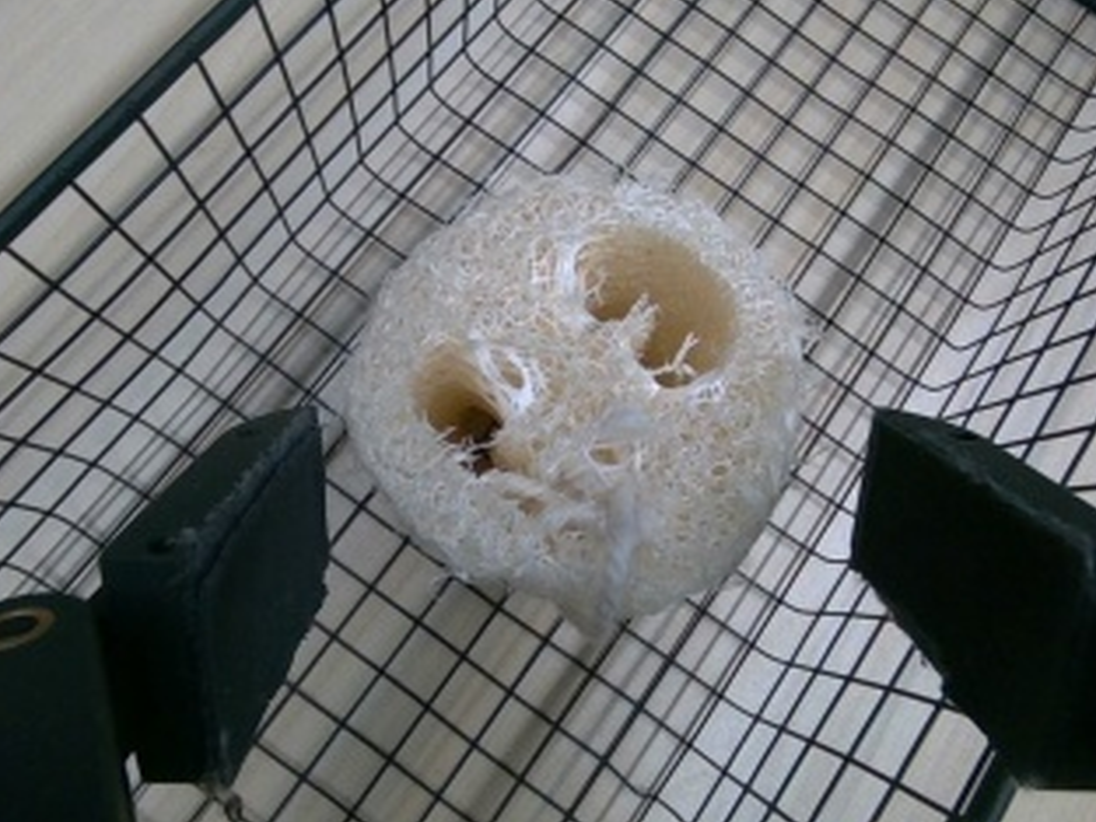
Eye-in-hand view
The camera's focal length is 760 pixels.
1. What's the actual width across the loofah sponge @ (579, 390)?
5.8 cm
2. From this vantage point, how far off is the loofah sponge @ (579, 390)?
9.7 cm
